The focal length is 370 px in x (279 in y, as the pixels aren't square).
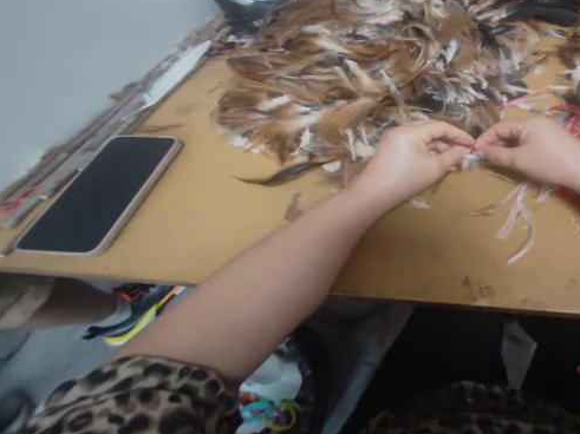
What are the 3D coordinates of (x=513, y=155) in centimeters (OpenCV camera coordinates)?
(17.9, -6.0, 27.1)

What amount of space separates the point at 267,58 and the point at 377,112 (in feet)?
0.473

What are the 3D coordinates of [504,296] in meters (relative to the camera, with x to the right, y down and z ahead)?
(0.160, 0.086, 0.280)

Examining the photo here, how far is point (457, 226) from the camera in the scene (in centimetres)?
31.8

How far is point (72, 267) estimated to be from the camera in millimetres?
425

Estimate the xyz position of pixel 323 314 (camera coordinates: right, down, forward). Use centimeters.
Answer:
(8.0, 26.8, 91.2)

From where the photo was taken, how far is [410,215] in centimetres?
33.9

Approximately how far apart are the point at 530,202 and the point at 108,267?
0.379 m

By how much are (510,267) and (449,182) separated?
0.371 feet

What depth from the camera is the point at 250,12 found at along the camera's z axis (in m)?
0.517

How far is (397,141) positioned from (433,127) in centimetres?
3.9

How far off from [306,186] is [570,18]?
1.635 feet

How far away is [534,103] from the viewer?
34.3 cm

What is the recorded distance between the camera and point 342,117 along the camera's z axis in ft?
1.186

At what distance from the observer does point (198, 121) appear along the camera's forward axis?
1.569 ft

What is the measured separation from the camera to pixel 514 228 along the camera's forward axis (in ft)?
0.976

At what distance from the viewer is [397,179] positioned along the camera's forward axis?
11.68 inches
